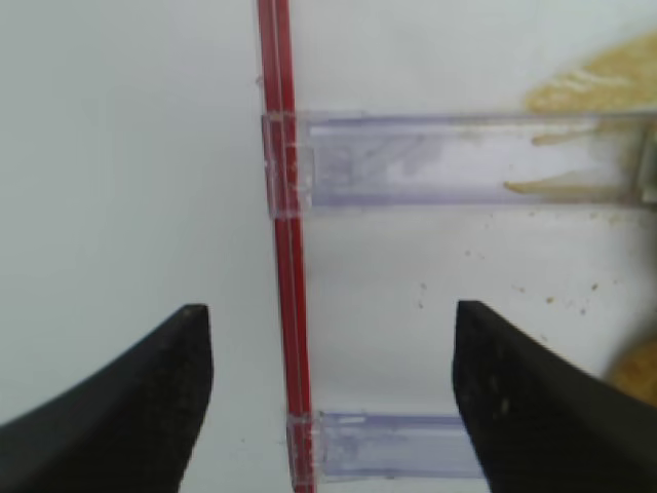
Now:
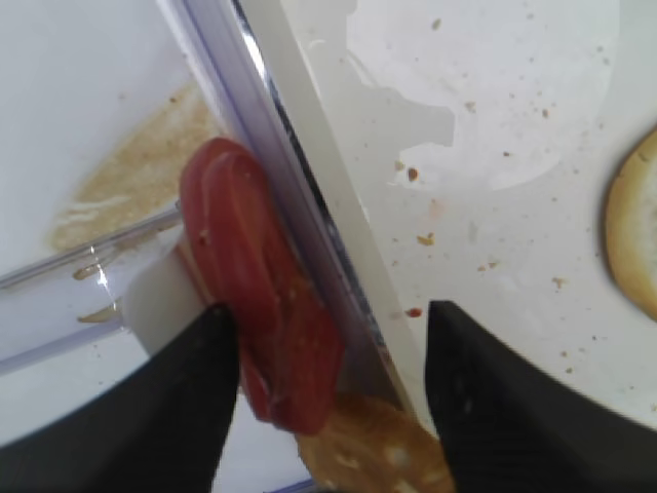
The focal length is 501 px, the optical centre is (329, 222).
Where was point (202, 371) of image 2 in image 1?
on the gripper
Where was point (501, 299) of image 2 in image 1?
out of view
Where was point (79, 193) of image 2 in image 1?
[590, 62]
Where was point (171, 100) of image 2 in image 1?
out of view
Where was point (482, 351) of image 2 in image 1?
on the gripper
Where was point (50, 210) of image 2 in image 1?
[554, 68]
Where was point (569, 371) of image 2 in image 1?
out of view
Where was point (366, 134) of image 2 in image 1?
out of view
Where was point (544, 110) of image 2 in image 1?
out of view
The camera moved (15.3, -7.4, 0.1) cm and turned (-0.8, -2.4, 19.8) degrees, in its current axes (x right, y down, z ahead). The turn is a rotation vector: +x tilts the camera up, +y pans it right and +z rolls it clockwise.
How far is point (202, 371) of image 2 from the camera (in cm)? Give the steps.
In image 1: it moves with the camera, so can't triangulate
Estimated depth ~ 9.2 cm
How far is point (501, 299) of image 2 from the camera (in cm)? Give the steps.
In image 1: out of view, so can't triangulate
Estimated depth ~ 18.7 cm
